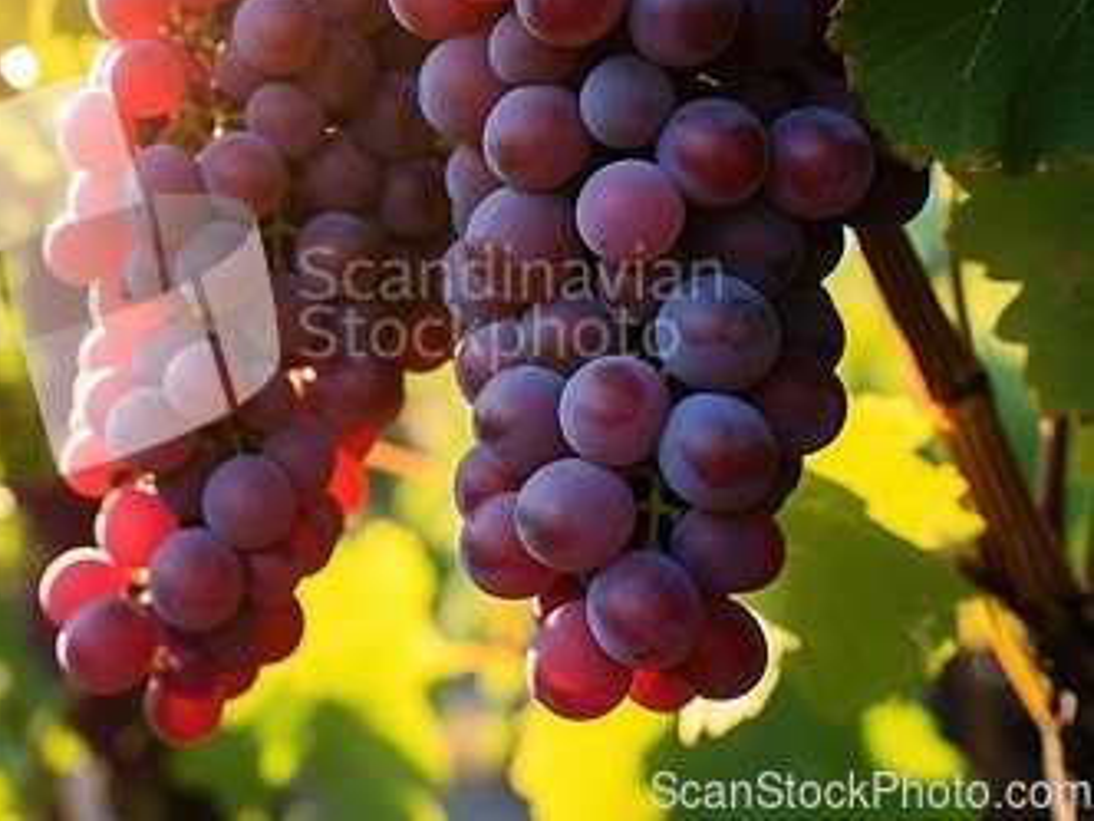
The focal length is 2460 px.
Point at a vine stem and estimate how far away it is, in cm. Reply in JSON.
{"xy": [970, 430], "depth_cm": 48.6}
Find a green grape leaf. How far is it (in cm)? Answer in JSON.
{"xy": [858, 605], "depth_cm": 50.2}
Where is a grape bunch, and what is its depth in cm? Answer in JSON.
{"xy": [192, 199], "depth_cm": 44.0}
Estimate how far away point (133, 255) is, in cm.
44.5
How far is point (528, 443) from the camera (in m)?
0.386
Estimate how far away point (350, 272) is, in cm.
43.9
